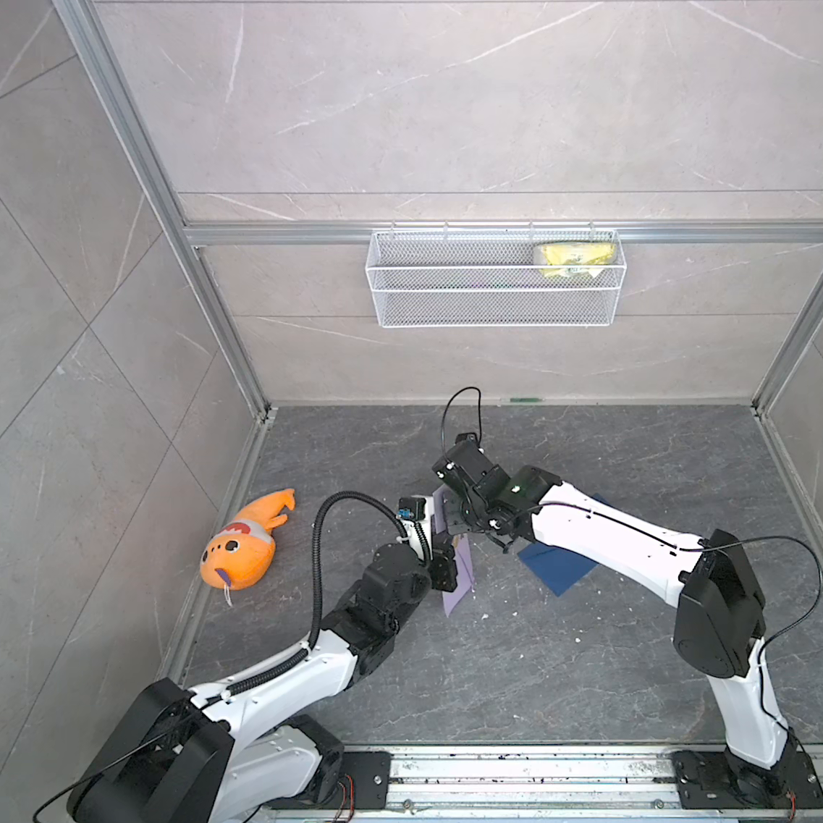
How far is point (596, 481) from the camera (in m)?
1.09
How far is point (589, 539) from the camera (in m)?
0.57
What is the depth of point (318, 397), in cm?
126.1
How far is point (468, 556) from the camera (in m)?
0.94
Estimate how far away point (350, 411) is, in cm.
121.8
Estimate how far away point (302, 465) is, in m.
1.12
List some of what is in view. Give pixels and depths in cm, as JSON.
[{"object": "orange fish plush toy", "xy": [237, 556], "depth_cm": 88.4}]
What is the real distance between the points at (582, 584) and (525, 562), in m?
0.11
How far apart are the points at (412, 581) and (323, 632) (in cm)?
11.6
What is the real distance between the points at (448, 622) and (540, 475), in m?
0.40
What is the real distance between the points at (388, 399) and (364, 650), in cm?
73.3
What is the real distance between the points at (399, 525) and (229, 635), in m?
0.42
